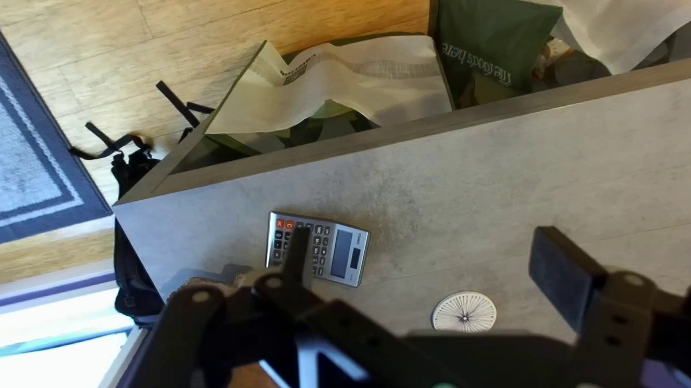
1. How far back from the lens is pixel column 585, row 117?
Approximately 52.8 cm.
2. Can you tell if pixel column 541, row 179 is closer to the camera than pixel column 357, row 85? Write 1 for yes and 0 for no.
1
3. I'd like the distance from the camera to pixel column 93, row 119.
132.0 cm, roughly.
